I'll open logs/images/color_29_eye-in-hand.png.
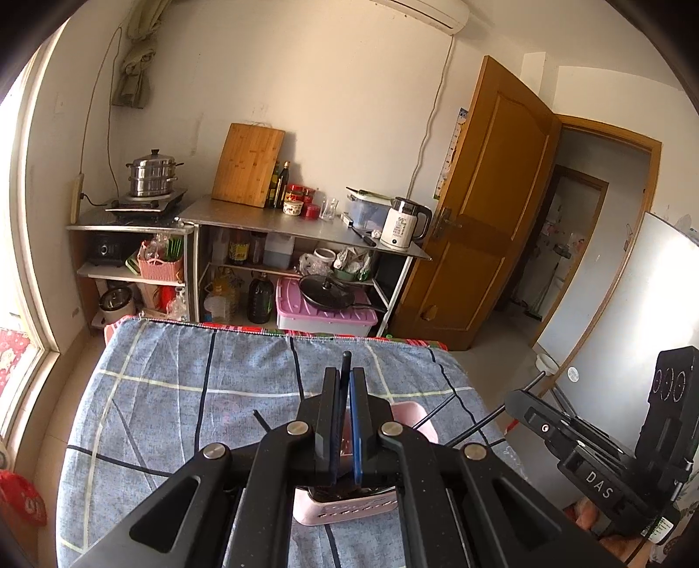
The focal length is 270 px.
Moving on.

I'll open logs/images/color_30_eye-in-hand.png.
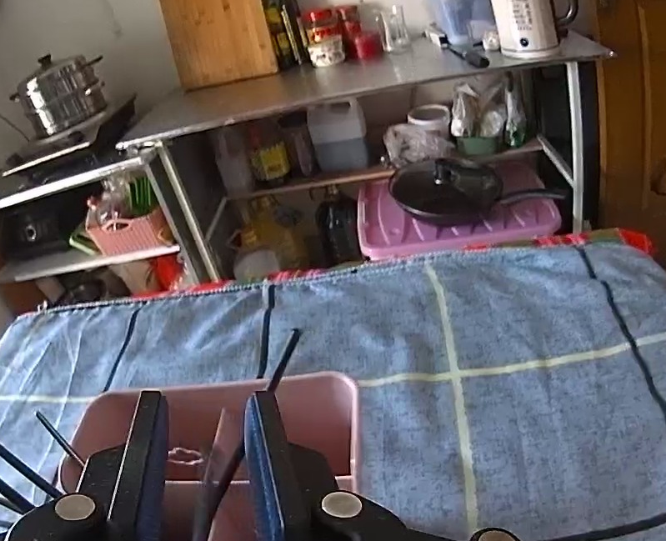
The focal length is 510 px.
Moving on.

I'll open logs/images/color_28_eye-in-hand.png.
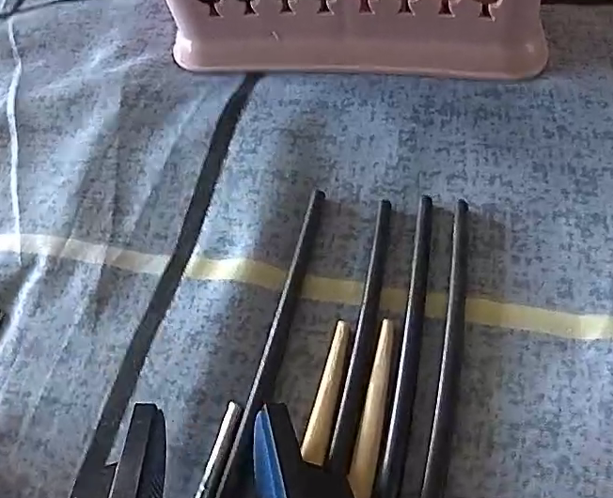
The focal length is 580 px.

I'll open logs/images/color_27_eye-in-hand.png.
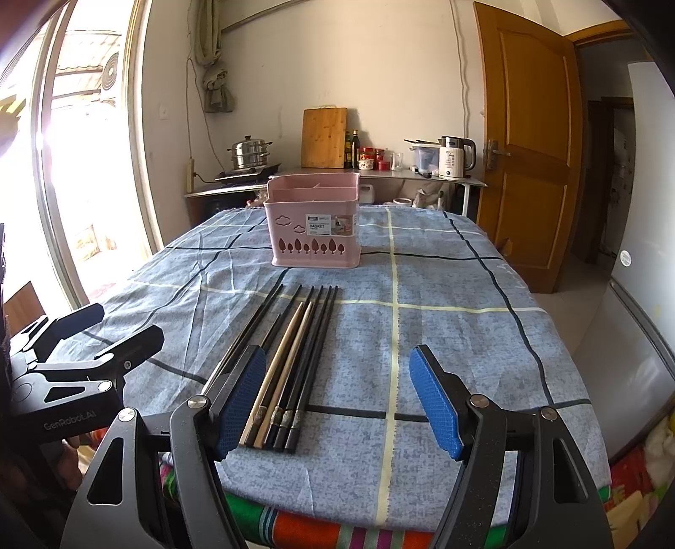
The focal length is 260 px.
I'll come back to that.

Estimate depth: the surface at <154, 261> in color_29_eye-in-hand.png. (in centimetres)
96.2

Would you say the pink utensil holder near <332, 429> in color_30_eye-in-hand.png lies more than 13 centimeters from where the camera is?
yes

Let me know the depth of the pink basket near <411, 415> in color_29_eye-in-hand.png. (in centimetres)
30.0

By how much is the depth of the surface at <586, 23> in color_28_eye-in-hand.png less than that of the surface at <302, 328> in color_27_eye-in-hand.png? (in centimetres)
8.6

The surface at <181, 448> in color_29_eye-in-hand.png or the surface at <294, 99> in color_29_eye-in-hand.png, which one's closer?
surface at <181, 448> in color_29_eye-in-hand.png

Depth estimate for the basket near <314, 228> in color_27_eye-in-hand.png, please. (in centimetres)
39.4

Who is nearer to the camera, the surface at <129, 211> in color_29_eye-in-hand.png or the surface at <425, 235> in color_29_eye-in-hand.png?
surface at <129, 211> in color_29_eye-in-hand.png

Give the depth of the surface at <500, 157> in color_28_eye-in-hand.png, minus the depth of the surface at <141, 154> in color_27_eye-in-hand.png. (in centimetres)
-88.9

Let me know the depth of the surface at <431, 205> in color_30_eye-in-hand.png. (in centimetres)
125.6

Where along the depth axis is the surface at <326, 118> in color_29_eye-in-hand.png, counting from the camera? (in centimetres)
121.5

